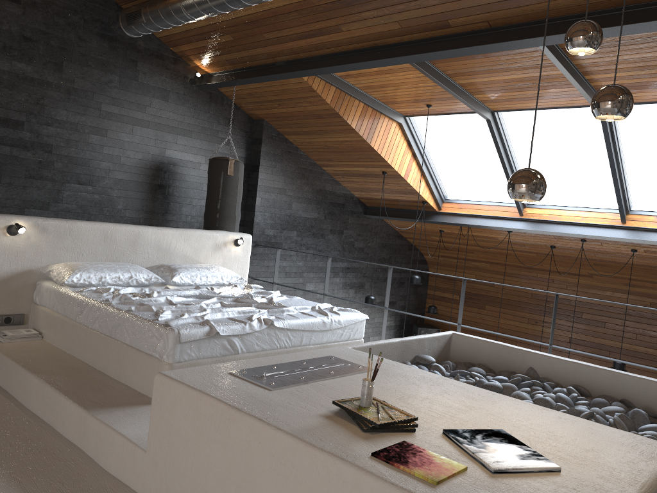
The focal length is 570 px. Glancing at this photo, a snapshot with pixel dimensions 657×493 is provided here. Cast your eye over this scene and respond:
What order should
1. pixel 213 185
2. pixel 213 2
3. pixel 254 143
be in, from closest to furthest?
pixel 213 2, pixel 213 185, pixel 254 143

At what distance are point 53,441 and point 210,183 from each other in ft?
13.4

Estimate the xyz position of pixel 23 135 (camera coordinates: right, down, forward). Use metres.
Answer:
(-3.05, -1.10, 5.69)

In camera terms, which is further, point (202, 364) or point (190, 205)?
point (190, 205)

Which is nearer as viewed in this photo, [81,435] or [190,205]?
[81,435]

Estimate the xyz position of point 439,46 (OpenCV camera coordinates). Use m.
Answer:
(0.95, -1.70, 4.87)

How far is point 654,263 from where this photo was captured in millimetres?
7686

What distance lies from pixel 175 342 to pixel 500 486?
2.05 m

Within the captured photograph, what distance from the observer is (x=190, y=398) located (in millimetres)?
2365

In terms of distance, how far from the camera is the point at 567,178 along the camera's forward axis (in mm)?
7211

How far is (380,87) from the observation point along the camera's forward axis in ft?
22.4

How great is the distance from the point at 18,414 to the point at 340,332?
216 centimetres

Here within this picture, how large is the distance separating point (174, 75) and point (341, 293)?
4309mm

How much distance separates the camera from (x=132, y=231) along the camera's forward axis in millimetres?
5084

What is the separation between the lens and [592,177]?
6.99m

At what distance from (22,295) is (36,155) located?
1.97 meters

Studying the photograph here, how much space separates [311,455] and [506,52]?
4.51m

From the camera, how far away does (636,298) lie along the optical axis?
8.75 meters

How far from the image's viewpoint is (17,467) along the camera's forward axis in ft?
8.94

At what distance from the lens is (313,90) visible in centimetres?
655

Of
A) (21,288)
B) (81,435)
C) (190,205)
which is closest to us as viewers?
(81,435)

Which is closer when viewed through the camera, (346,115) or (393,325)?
(346,115)

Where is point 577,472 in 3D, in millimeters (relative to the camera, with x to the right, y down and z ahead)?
(833, 762, 1906)
